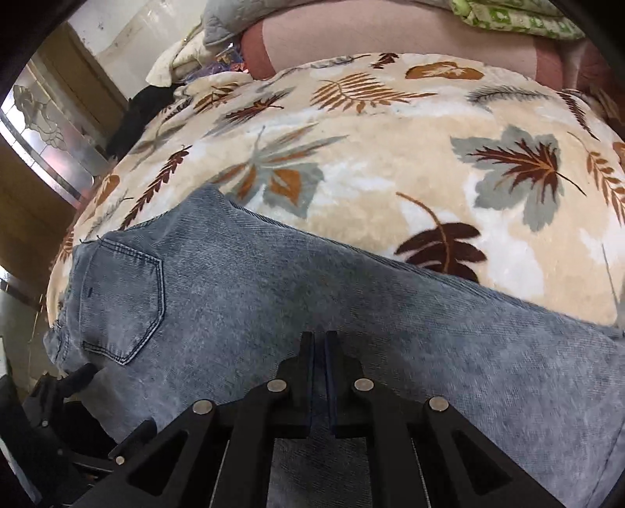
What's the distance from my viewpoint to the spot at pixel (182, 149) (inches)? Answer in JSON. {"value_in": 12.5}
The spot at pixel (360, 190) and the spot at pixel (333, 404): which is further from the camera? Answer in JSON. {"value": "spot at pixel (360, 190)"}
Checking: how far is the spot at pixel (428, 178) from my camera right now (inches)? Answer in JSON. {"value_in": 6.2}
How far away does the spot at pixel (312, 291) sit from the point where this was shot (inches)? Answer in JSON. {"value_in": 5.2}
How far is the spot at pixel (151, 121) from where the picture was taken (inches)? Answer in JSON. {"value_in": 20.6}
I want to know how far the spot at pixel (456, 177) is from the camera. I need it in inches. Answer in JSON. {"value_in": 6.0}
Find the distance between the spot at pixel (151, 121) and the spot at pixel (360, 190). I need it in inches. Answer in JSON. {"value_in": 32.0}
